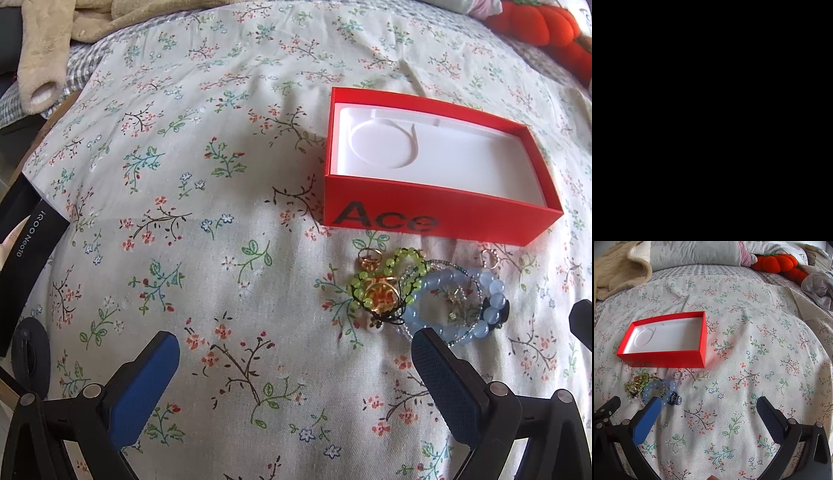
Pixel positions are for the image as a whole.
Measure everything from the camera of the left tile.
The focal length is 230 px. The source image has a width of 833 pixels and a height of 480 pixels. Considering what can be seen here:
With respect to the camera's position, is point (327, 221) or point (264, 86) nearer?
point (327, 221)

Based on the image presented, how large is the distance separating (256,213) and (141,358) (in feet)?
0.435

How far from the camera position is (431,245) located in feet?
0.612

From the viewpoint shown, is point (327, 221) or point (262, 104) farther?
point (262, 104)

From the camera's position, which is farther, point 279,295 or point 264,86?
point 264,86

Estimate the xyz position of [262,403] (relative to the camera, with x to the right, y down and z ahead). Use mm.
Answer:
(-20, 90, 139)

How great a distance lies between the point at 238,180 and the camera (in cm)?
20.6

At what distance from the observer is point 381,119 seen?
0.617ft

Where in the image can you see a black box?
(22, 250)

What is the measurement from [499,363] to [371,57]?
15.52 inches

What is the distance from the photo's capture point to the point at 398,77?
0.278 meters

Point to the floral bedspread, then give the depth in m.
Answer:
[221,184], 0.204 m

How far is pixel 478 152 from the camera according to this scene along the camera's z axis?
17.0cm

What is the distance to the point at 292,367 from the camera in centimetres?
15.1

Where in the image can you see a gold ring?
(370, 256)

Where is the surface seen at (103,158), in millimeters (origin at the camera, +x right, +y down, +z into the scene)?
(-207, -97, 226)

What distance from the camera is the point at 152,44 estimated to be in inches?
13.48

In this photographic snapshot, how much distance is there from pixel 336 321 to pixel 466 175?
138mm

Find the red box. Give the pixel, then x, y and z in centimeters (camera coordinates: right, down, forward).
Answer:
(440, 217), at (9.5, -2.1, 16.1)

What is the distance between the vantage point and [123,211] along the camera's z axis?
0.196 meters

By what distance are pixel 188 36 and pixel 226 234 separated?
410 millimetres
